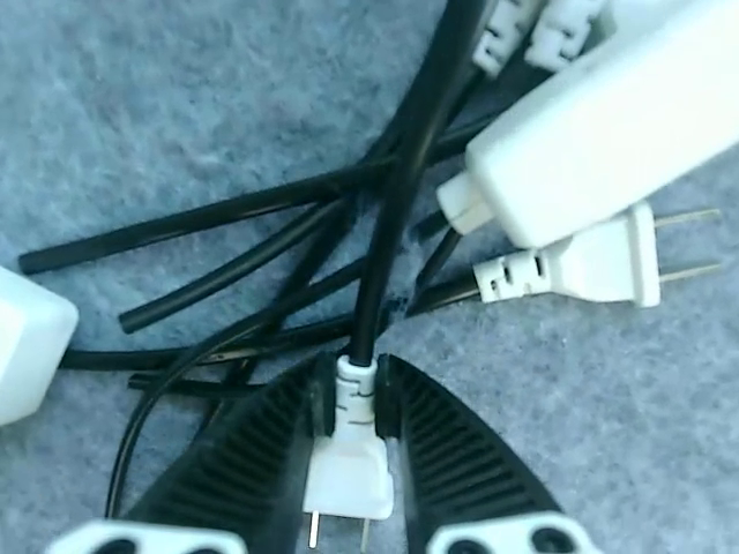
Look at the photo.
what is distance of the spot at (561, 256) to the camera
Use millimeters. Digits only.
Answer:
114
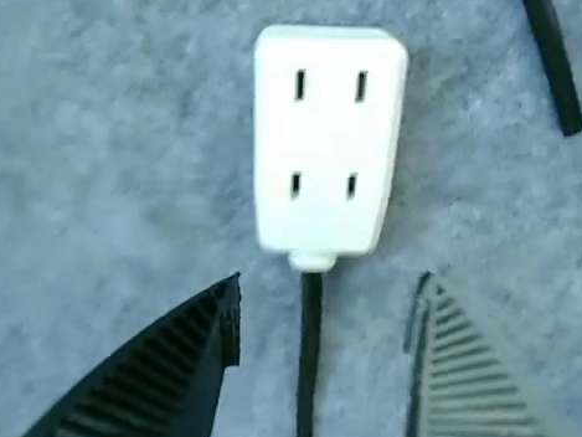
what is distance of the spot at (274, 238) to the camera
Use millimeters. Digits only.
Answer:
129
